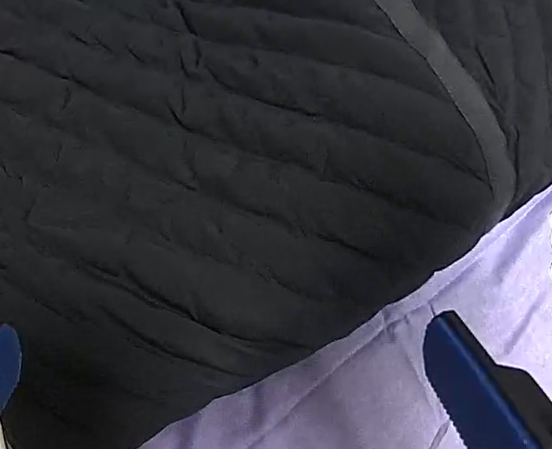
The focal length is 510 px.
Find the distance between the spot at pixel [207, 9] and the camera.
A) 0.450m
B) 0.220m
B)

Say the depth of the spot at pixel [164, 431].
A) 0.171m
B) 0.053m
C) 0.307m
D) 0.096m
C)

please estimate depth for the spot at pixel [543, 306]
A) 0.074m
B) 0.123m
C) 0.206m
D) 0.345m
D)

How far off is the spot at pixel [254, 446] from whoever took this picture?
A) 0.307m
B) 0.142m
A)

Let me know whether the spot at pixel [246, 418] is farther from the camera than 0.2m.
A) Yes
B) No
A)

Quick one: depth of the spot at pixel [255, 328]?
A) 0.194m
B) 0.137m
A)

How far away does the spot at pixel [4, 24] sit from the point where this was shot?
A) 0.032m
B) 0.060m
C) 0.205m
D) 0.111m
C)

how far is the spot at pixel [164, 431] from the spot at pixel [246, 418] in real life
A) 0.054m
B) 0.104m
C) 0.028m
A)

